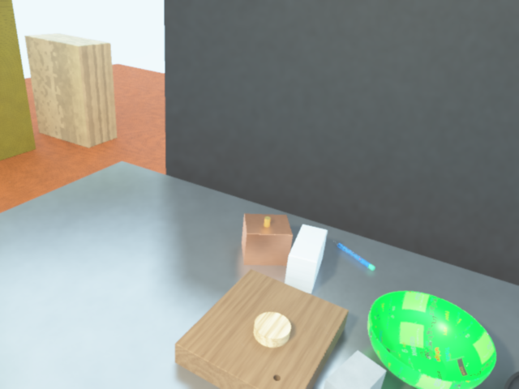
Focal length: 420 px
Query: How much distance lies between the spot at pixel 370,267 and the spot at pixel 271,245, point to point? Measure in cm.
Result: 17.1
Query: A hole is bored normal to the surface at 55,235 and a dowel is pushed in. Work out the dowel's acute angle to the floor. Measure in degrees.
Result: 90
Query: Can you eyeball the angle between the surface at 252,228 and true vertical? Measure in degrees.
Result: 90
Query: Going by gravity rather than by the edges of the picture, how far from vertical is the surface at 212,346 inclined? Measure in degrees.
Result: 90
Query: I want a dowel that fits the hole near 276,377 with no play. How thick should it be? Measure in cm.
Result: 0.8
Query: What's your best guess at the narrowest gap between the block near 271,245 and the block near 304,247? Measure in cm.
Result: 0.7
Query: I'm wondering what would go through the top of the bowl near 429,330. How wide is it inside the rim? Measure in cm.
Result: 14.1
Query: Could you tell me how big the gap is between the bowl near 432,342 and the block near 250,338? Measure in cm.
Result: 3.0
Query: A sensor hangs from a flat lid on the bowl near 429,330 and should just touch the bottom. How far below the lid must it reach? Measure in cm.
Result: 5.3
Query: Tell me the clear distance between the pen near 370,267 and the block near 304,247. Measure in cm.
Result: 5.0
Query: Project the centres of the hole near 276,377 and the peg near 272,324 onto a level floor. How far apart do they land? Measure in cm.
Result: 6.4
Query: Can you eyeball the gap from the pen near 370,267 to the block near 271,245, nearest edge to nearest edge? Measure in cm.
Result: 9.3
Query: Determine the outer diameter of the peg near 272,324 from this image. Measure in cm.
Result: 4.3
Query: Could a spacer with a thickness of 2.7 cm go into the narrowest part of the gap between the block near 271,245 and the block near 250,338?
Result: yes
